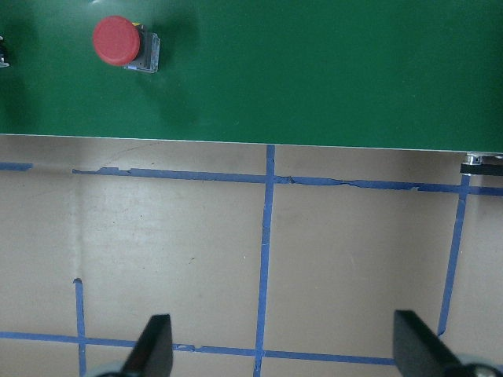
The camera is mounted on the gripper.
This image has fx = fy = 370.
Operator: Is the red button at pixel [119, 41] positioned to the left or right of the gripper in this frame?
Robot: Left
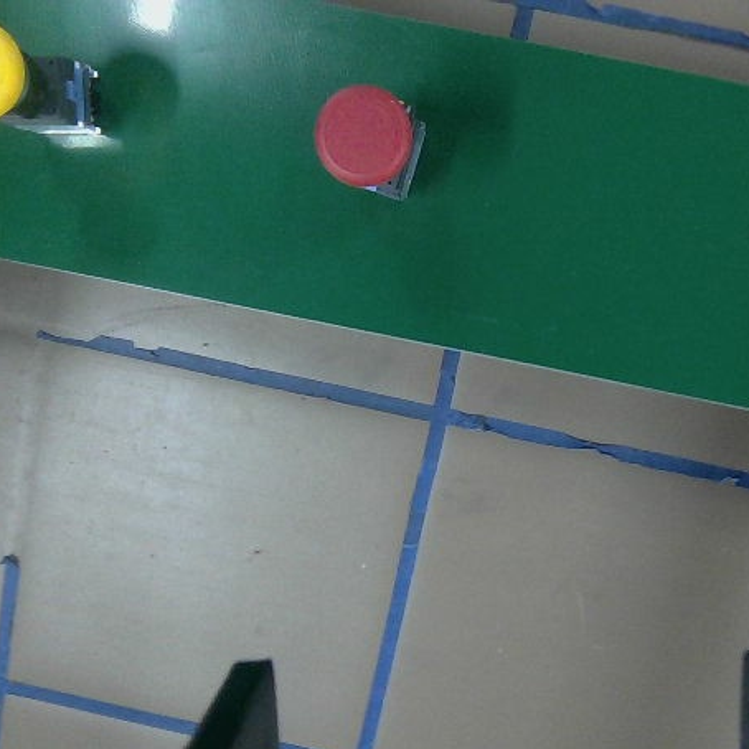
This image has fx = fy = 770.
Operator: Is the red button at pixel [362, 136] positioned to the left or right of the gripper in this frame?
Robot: Left
